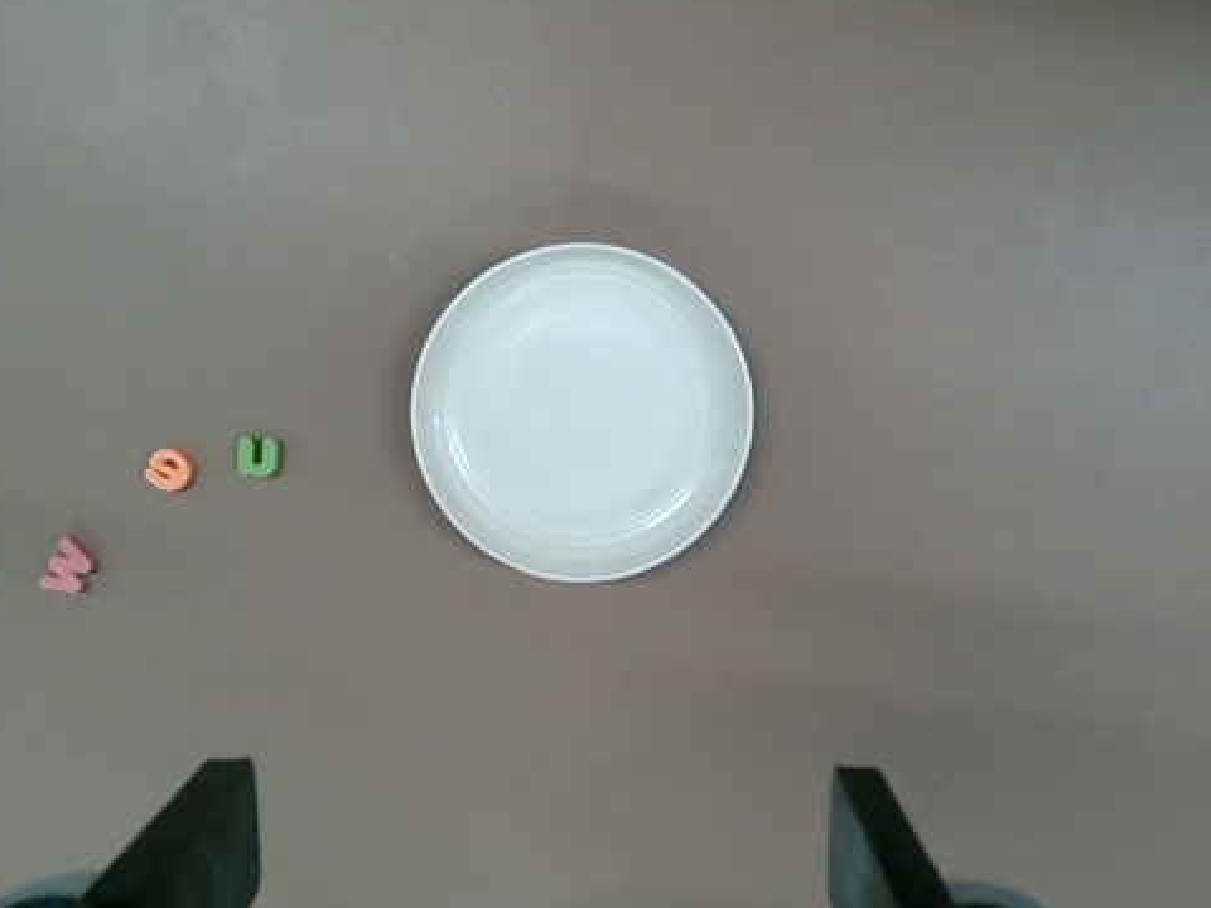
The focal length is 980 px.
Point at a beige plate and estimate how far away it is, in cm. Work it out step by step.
Position in the image: (581, 412)
Endpoints: (409, 412), (755, 412)
Apparent span = 755 - 409 = 346 px
Actual span ≈ 20.1 cm
Depth = focal length · actual span / apparent span = 980 · 20.1 / 346 = 56.9 cm
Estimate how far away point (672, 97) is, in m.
0.570
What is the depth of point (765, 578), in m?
0.607
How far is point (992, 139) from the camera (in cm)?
57.6
